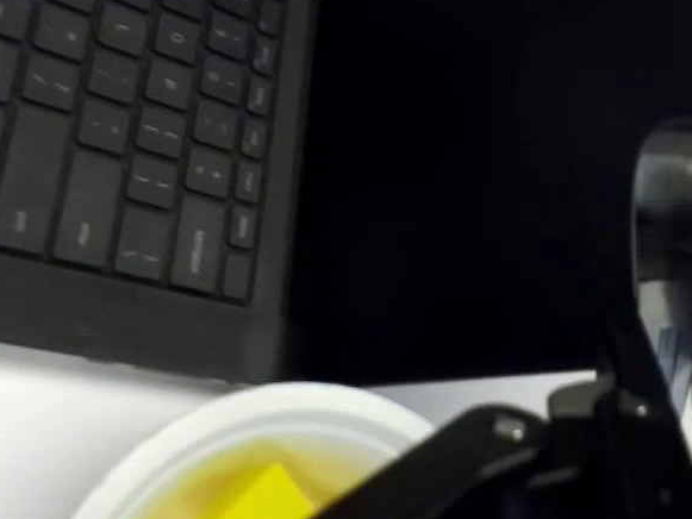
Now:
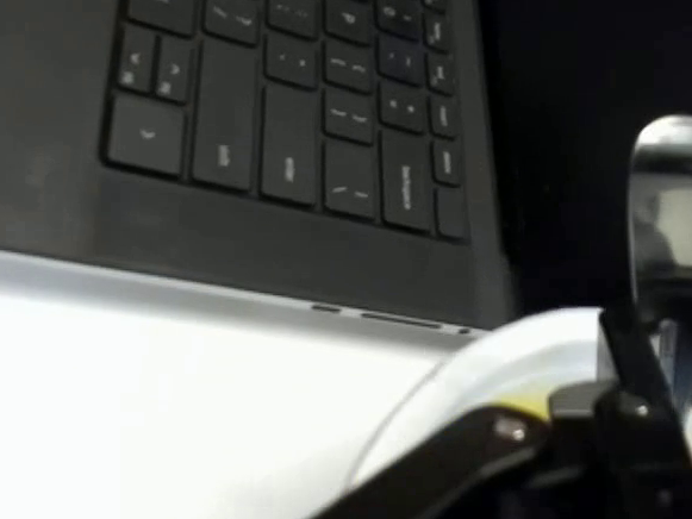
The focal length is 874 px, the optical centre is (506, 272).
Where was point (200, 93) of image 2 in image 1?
[7, 160]
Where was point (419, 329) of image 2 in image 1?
[184, 380]
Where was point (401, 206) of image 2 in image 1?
[189, 269]
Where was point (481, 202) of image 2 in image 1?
[270, 265]
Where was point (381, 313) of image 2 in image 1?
[151, 367]
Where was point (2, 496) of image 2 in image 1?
out of view
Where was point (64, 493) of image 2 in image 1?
out of view
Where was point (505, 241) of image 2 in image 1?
[289, 299]
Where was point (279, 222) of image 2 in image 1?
[65, 284]
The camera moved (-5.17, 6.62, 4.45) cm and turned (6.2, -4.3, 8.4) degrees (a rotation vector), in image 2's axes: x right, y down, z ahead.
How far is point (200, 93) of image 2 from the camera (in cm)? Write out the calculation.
In image 1: (7, 160)
Lens distortion: small
Corrected for the turn = (7, 160) rotated by (-6.2, 4.3, -8.4) degrees = (88, 323)
Shift in y = 323 - 93 = 230 px
Pixels from centre = 323 - 272 = 51 px
Depth = (focal length * move down - pixels from centre * move ahead) / shift = (874 * 6.62 - 51 * 4.45) / 230 = (5785.88 - 226.95) / 230 = 5558.93 / 230 = 24.2 cm
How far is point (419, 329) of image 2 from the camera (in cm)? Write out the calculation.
In image 1: (184, 380)
Lens distortion: small
Corrected for the turn = (184, 380) rotated by (-6.2, 4.3, -8.4) degrees = (276, 515)
Shift in y = 515 - 329 = 186 px
Pixels from centre = 515 - 272 = 243 px
Depth = (focal length * move down - pixels from centre * move ahead) / shift = (874 * 6.62 - 243 * 4.45) / 186 = (5785.88 - 1081.35) / 186 = 4704.53 / 186 = 25.3 cm
